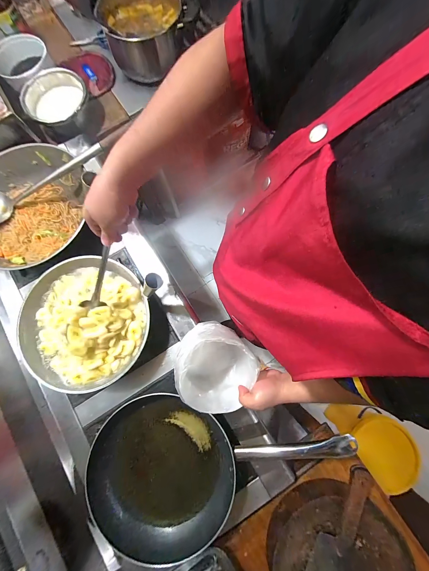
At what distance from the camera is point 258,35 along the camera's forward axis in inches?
9.22

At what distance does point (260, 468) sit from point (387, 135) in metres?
0.62

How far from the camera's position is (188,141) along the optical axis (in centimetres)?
33.7

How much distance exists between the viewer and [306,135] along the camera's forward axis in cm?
18.9

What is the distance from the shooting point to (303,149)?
19.2cm

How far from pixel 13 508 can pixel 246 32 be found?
2.743ft

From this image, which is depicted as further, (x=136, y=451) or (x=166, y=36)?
(x=166, y=36)

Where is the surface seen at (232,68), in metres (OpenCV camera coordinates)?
(0.022, -0.255, 0.259)

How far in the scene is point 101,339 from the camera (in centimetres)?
46.3

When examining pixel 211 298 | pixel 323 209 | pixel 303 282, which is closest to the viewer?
pixel 323 209

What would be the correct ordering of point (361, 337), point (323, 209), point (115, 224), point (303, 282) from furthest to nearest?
point (115, 224)
point (303, 282)
point (361, 337)
point (323, 209)

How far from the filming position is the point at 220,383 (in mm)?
485

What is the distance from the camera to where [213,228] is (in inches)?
57.32

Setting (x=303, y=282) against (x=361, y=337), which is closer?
(x=361, y=337)

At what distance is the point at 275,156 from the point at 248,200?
7.8 cm

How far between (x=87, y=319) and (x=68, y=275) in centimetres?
15.6

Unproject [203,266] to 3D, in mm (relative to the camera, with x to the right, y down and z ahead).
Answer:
(-68, -124, 1399)

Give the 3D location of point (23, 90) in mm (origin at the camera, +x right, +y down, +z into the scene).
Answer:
(-578, -592, 667)

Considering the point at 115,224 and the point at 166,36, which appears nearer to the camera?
the point at 115,224

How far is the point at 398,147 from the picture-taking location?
0.443ft

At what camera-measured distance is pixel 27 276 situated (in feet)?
1.95

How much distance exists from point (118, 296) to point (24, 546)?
1.520 ft

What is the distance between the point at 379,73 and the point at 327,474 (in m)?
0.72
